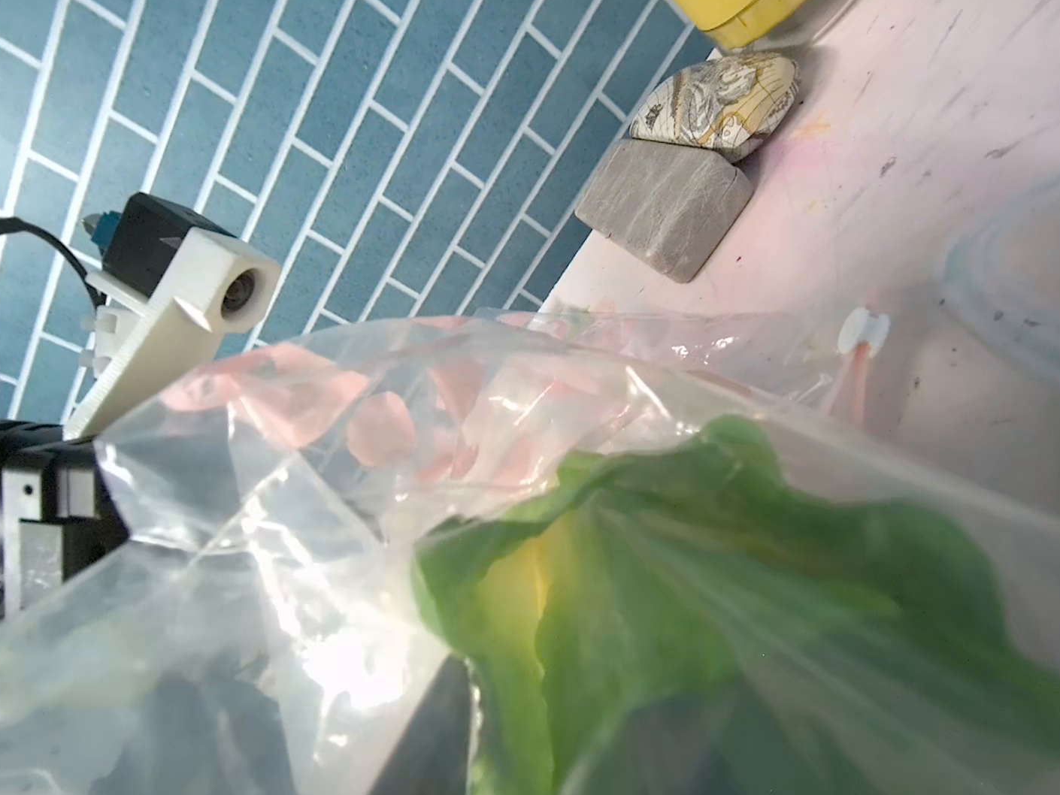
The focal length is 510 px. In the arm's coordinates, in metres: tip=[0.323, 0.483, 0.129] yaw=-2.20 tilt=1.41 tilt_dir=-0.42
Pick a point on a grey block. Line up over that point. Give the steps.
Grey block: at (662, 202)
Spot straight below the gripper: (860, 776)
Gap right in the image ≈ 0.024 m (as if seen from straight overhead; perspective puts the point's pixel left of the landing spot)
Gap up in the image ≈ 0.256 m
Image right, in the arm's axes = (cos(yaw), sin(yaw)) = (cos(-2.20), sin(-2.20)) = (-0.589, -0.808)
Image up, in the arm's axes = (-sin(yaw), cos(yaw)) = (0.808, -0.589)
Move = gap right × image right + gap up × image up = 0.024 × (-0.589, -0.808) + 0.256 × (0.808, -0.589) = (0.193, -0.170) m
Goal = tip + move = (0.323, 0.483) + (0.193, -0.170) = (0.516, 0.313) m
Distance to move = √(0.193² + (-0.170)²) = 0.257 m
Lined up before moving (within 0.02 m)? 0.257 ≥ 0.02, so no
